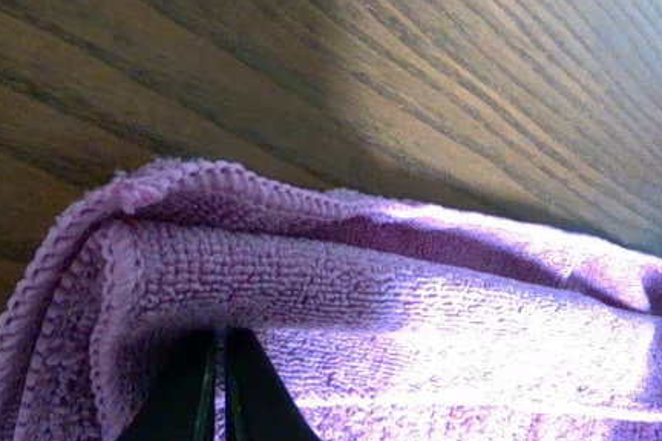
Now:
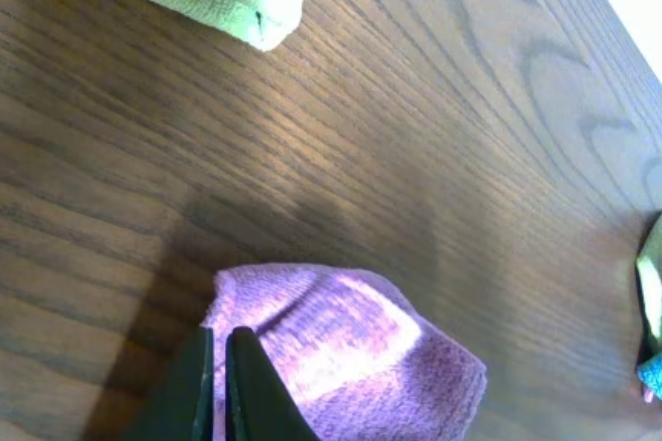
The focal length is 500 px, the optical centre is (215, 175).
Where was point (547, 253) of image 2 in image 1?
[659, 64]
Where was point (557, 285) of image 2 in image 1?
out of view
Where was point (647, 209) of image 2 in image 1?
out of view
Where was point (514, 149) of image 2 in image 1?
out of view
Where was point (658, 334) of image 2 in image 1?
out of view
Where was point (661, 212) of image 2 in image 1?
out of view
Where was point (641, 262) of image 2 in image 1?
out of view
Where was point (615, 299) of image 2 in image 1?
out of view
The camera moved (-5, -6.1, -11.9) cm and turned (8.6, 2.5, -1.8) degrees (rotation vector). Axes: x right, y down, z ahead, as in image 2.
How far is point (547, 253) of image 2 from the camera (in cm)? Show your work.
Same point in image 1: (659, 64)
Lens distortion: too large to triangulate
Depth ≈ 33.4 cm
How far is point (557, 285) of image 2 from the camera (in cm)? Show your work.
Same point in image 1: out of view, so can't triangulate
Depth ≈ 34.5 cm
